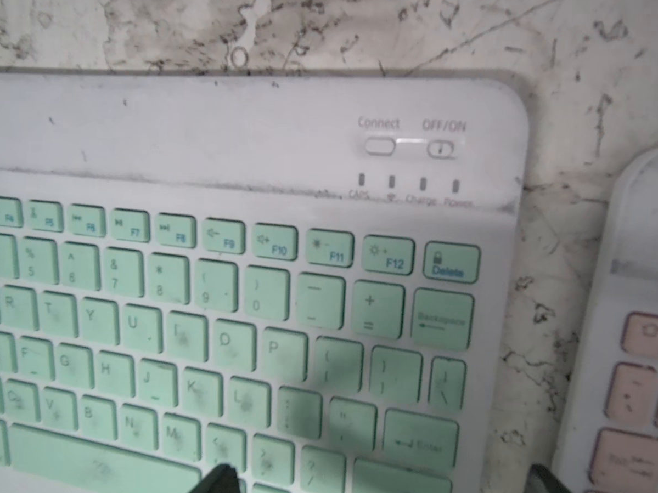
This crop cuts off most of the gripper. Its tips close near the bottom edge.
**Determine the vertical component, in the gripper camera image, of the mint green keypad at [87, 225]'s offset from the gripper's pointing line. (in millimetres) Roughly is fine.**
up by 48mm

**how far do I still have to push forward to be even with the mint green keypad at [87, 225]
(in millimetres) Roughly is fine.**
55mm

**Need the left-right offset of the mint green keypad at [87, 225] wrt the fingertips. (in millimetres) Roughly is fine.**
left by 100mm

